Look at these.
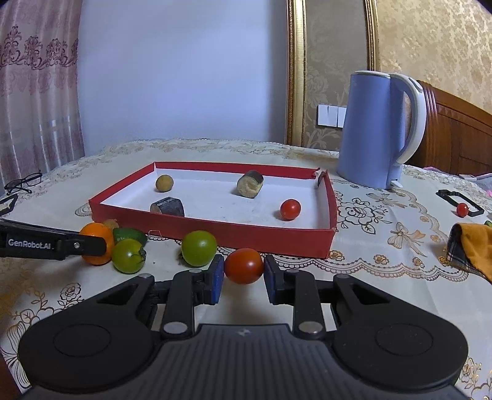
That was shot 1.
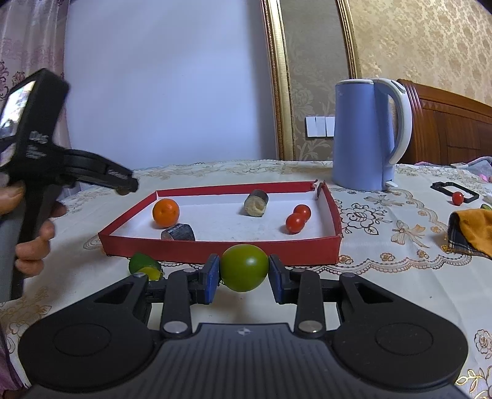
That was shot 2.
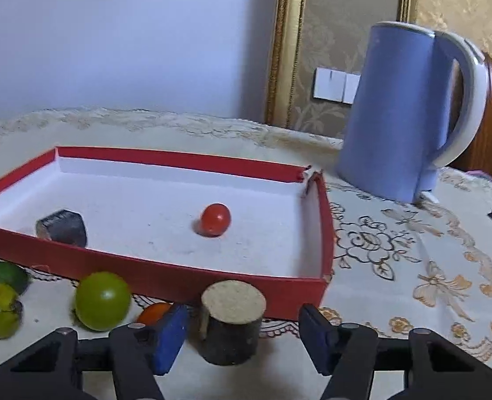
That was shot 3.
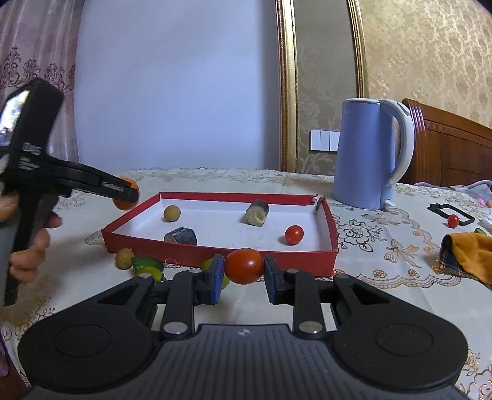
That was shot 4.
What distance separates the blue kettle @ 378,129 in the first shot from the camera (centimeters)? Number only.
36.8

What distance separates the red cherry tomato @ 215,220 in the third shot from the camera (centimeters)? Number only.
27.1

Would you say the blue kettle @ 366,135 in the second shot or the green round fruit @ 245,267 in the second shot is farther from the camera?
blue kettle

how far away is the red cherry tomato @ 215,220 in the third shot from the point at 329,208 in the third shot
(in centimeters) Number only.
9.7

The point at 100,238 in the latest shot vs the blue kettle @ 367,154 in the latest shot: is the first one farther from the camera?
nope

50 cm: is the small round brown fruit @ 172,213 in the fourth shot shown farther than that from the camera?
nope

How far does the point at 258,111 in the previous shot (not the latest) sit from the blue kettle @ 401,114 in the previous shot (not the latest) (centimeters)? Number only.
71.0

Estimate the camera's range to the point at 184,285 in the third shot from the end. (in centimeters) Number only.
8.1

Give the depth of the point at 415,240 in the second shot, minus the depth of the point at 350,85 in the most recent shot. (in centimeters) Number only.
-62.3

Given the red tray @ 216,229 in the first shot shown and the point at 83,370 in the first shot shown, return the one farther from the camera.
red tray @ 216,229 in the first shot shown

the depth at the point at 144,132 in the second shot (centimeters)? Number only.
108.8

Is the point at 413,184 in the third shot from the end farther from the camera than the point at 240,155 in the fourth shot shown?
nope

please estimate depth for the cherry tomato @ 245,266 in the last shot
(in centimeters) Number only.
13.2

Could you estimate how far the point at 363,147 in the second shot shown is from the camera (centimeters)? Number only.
40.8

